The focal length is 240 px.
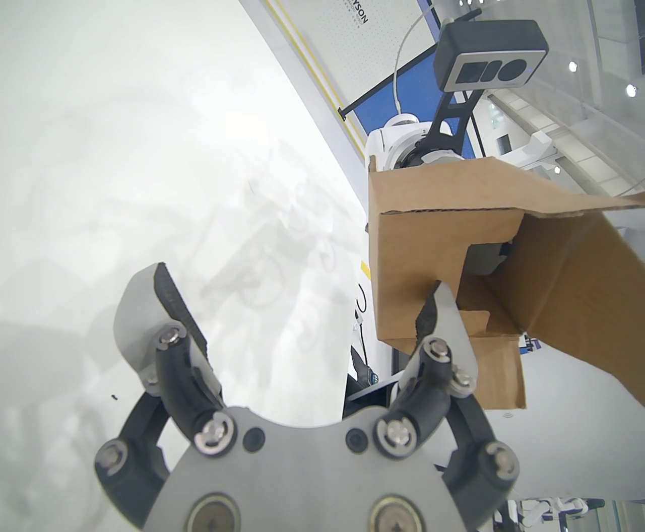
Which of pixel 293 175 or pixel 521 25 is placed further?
pixel 293 175

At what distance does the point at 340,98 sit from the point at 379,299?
3.198 metres

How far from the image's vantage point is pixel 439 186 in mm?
118

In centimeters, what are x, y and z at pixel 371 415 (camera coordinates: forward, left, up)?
(6.1, -1.6, -3.7)

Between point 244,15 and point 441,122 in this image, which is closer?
point 441,122

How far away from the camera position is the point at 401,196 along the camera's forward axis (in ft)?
0.373

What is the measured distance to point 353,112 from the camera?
2.722 meters

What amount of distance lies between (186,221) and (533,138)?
6301 mm

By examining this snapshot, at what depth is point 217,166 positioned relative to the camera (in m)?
0.285

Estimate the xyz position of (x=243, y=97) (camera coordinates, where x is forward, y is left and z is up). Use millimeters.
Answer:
(361, 99, 266)

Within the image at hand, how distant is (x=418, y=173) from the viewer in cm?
13.9

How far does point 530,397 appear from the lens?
32.0 centimetres

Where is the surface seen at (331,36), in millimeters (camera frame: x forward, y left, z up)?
(2241, -233, 2304)

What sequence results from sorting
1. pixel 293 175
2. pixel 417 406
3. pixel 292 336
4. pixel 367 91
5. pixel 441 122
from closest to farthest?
pixel 417 406 → pixel 441 122 → pixel 292 336 → pixel 293 175 → pixel 367 91

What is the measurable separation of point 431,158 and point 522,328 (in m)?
0.163

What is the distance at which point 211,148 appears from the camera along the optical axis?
0.930 feet

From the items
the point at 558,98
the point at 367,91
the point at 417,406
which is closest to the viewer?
the point at 417,406

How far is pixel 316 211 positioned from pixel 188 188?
256 mm

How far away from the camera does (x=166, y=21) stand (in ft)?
0.890

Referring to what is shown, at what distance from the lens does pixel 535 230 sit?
0.113 m

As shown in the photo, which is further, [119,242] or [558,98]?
[558,98]

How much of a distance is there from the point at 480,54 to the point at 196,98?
11.56 inches

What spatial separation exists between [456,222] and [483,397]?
0.102m
